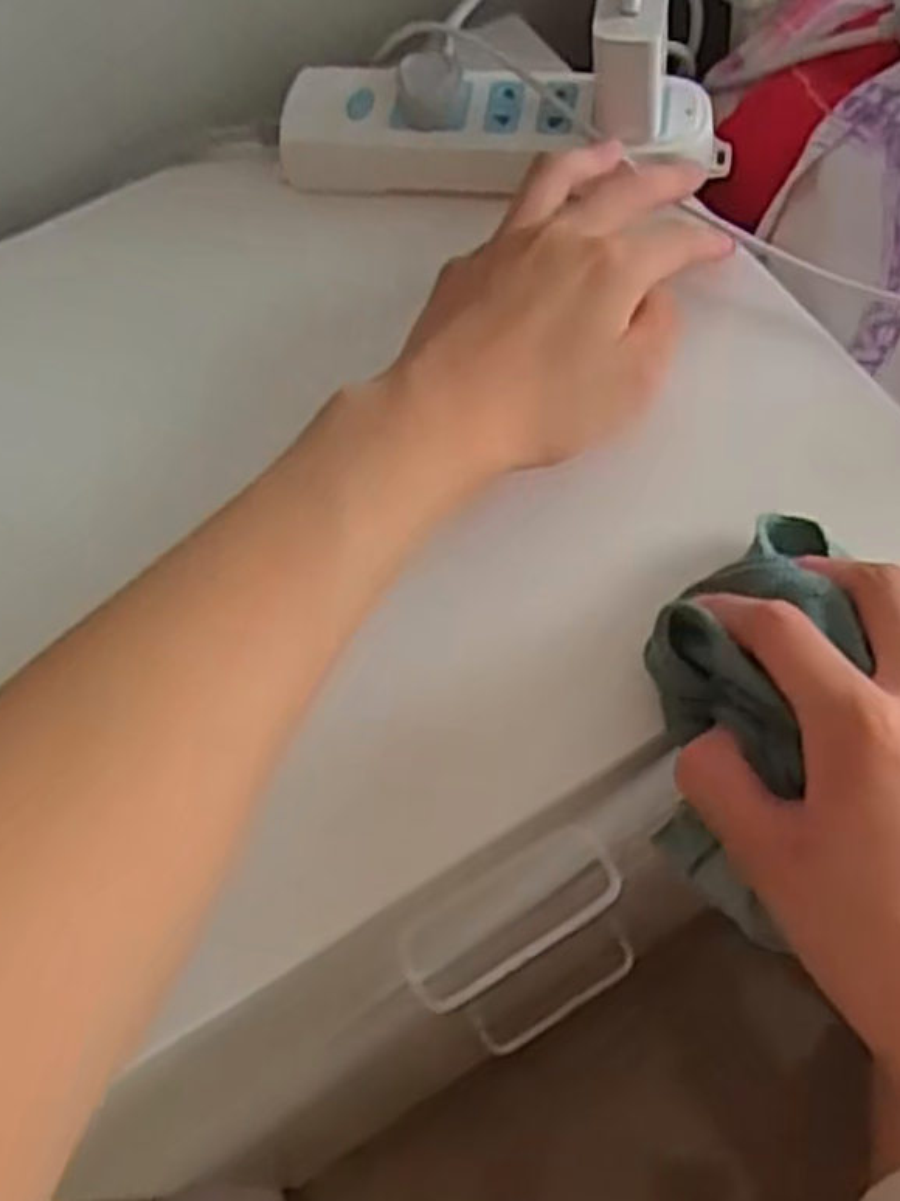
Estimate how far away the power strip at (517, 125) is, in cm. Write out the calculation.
Opposite edges: (277, 148), (731, 148)
Physical span ≈ 20.3 cm
Span in pixels = 731 - 277 = 454 px
Focal length ≈ 1120 px
Distance = focal length × physical span / span in pixels = 1120 × 20.3 / 454 = 50.1 cm
